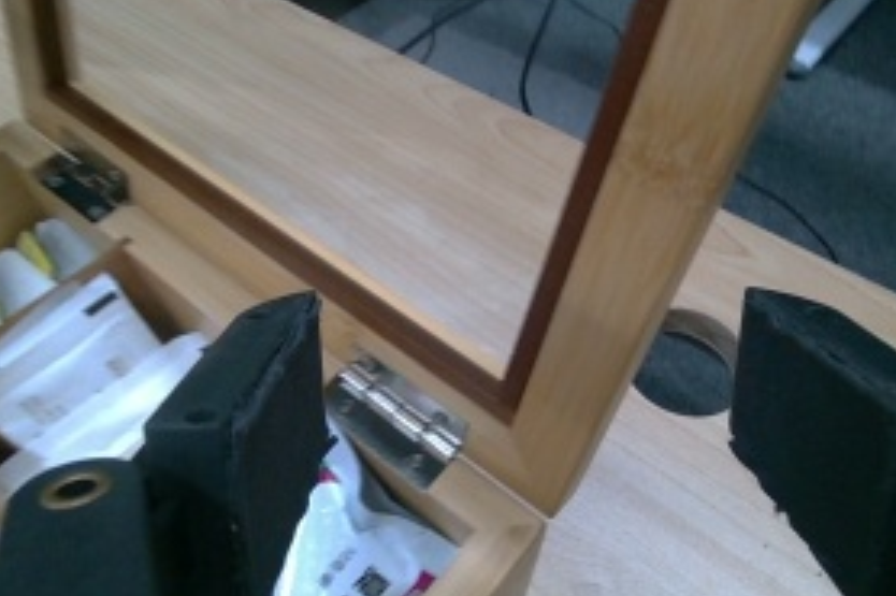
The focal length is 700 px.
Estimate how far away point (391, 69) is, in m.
0.388
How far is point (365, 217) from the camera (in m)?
0.320
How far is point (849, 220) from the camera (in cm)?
121.8
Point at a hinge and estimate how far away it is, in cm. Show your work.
Location: (388, 413)
Edge pixels: (339, 373), (450, 461)
Size in pixels = √((450 - 339)² + (461 - 373)²) = 142 px
Actual size ≈ 3.8 cm
Distance = focal length × actual size / size in pixels = 700 × 3.8 / 142 = 18.7 cm
